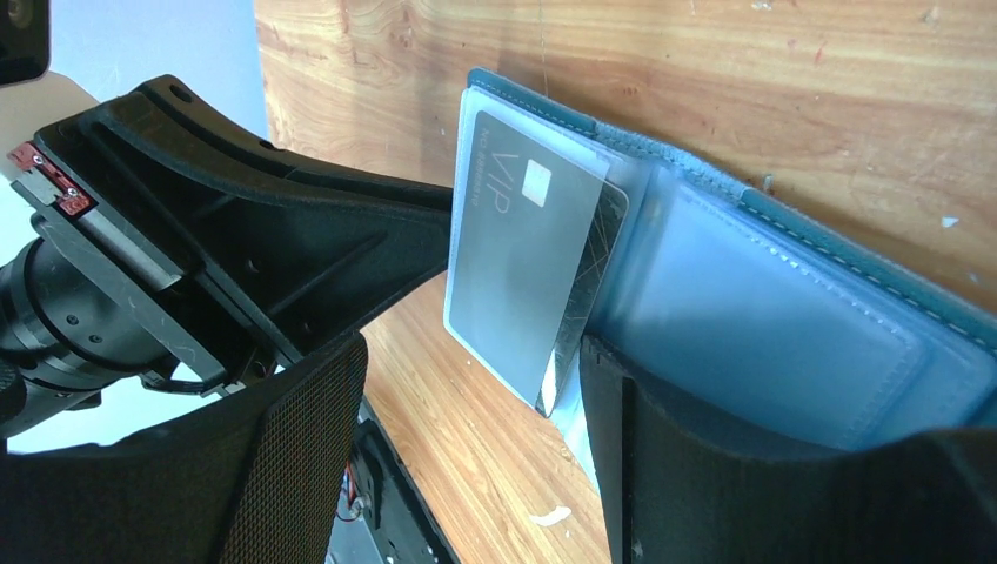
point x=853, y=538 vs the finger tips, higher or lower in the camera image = lower
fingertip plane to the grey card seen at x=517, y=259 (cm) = 1.7
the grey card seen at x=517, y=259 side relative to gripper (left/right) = right
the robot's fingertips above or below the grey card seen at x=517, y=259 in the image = below
